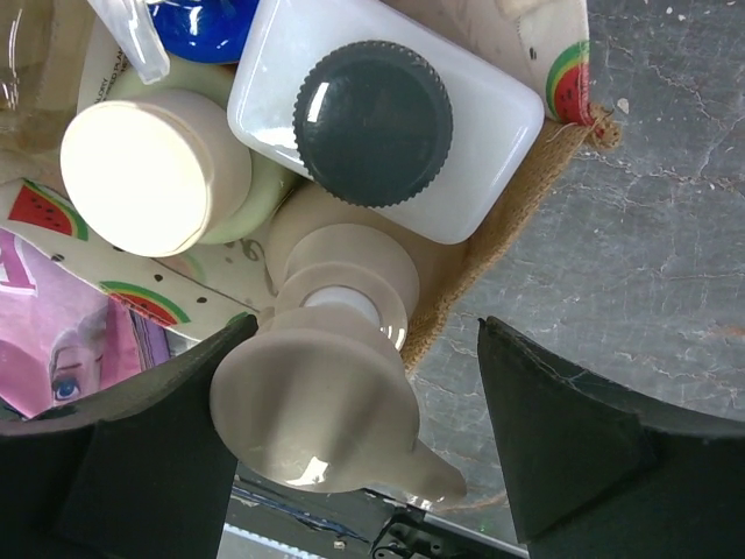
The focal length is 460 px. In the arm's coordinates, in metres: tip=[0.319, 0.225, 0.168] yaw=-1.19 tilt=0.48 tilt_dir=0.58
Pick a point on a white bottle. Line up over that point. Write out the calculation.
White bottle: pixel (350, 93)
Spot straight below the gripper: (366, 332)
Error right in the picture ~ -0.001 m
Error up in the picture ~ 0.074 m
Picture right, in the arm's axes = (cos(yaw), sin(yaw)) = (cos(-1.19), sin(-1.19)) = (0.372, -0.928)
Picture up, in the arm's axes = (-sin(yaw), cos(yaw)) = (0.928, 0.372)
Move = error right * picture right + error up * picture up = -0.001 * (0.372, -0.928) + 0.074 * (0.928, 0.372) = (0.068, 0.028) m
Target = tip + move = (0.319, 0.225) + (0.068, 0.028) = (0.387, 0.253) m
Distance to move = sqrt(0.068**2 + 0.028**2) = 0.074 m
Lined up before the move (within 0.02 m)? 0.074 >= 0.02, so no
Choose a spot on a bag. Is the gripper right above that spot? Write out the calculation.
Bag: pixel (192, 291)
Spot straight below the gripper: (366, 332)
Error right in the picture ~ -0.073 m
Error up in the picture ~ -0.001 m
Picture right, in the arm's axes = (cos(yaw), sin(yaw)) = (cos(-1.19), sin(-1.19)) = (0.372, -0.928)
Picture up, in the arm's axes = (-sin(yaw), cos(yaw)) = (0.928, 0.372)
Move = error right * picture right + error up * picture up = -0.073 * (0.372, -0.928) + (-0.001) * (0.928, 0.372) = (-0.028, 0.067) m
Target = tip + move = (0.319, 0.225) + (-0.028, 0.067) = (0.291, 0.292) m
Distance to move = sqrt((-0.028)**2 + 0.067**2) = 0.073 m
Lined up (within 0.02 m)? 0.073 >= 0.02, so no
